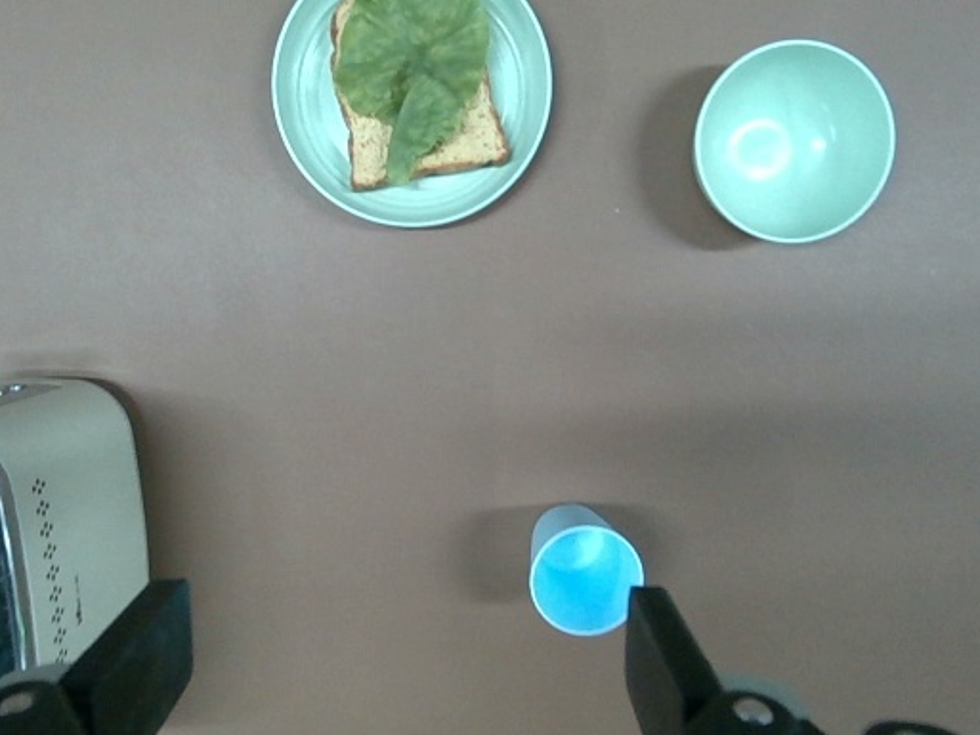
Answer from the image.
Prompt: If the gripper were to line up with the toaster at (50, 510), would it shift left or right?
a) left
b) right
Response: a

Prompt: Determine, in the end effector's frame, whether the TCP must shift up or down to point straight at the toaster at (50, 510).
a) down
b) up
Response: a

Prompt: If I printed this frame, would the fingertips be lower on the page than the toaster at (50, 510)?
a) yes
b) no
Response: a

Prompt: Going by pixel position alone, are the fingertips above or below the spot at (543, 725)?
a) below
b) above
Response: b

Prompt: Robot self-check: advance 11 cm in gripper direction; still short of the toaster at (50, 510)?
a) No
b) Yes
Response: b

